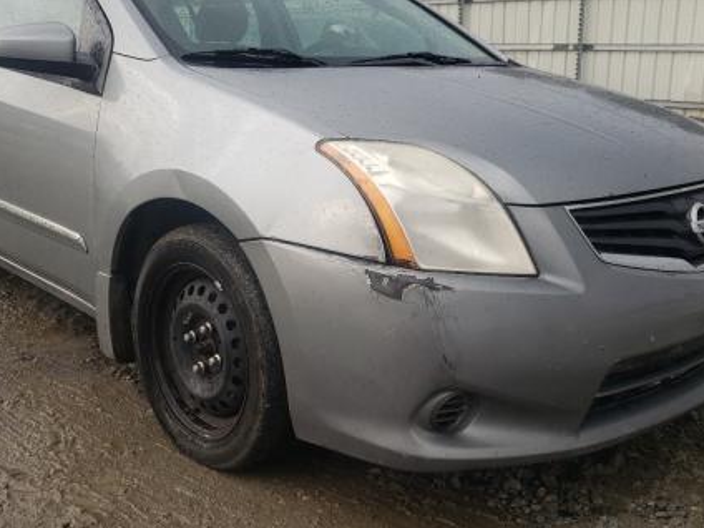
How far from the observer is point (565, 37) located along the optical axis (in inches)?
534

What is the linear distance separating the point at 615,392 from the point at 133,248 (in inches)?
56.5

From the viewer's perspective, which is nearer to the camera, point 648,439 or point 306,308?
point 306,308

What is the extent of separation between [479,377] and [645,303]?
43cm

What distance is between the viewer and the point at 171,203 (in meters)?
2.25

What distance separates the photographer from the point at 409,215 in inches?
71.1

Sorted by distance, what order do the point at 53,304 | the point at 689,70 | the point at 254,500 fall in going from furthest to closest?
the point at 689,70 → the point at 53,304 → the point at 254,500

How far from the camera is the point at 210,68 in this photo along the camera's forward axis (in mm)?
2318

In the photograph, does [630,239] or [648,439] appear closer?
[630,239]

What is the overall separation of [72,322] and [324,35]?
1.64 metres

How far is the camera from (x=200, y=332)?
2259 mm

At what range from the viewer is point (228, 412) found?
2.25 m

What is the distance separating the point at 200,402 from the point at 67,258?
0.77m

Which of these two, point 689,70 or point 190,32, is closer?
point 190,32

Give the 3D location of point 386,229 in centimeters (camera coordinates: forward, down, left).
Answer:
(180, -8, -8)

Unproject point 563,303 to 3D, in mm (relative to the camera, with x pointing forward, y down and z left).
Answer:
(1776, 85, -464)

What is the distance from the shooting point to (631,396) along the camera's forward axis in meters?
2.03

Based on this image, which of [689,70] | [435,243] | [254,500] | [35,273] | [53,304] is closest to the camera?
[435,243]

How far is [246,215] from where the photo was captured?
1.98 m

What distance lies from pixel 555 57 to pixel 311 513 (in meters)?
12.9

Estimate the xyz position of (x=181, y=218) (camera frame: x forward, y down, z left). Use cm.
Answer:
(229, -13, 49)

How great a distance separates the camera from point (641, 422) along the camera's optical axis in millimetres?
1993

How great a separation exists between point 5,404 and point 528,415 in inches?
70.2
